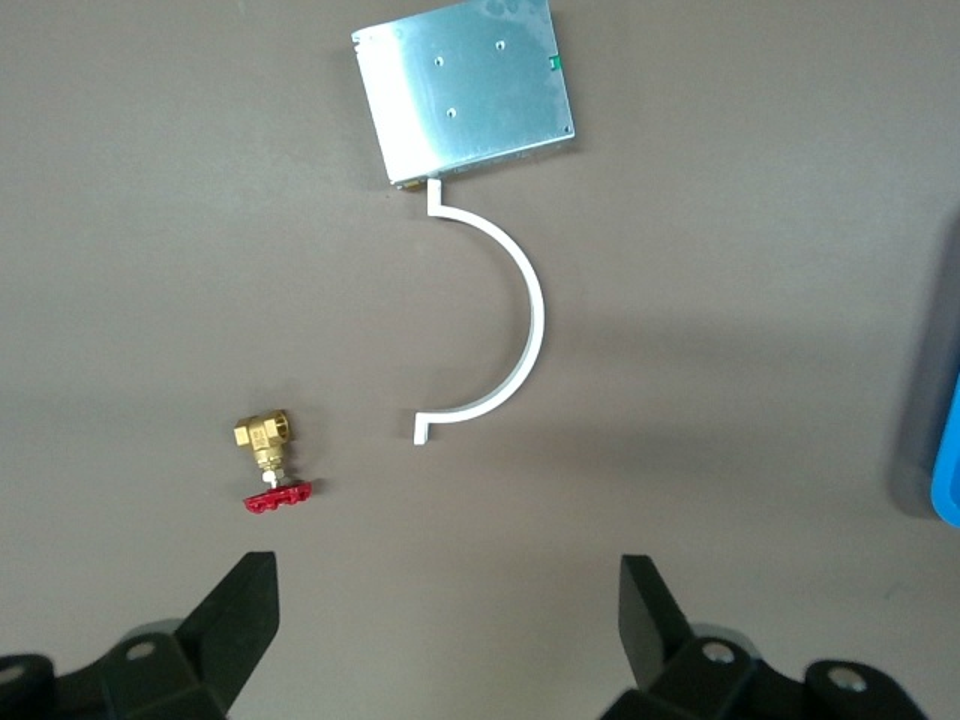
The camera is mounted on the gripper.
What forward advance puts the fingertips level with the metal plate @ (465,86)? Around 24.2 cm.
Compute the up-down displacement of the metal plate @ (465,86) from the gripper's pointing axis in the end effector's frame. Up 22.9 cm.
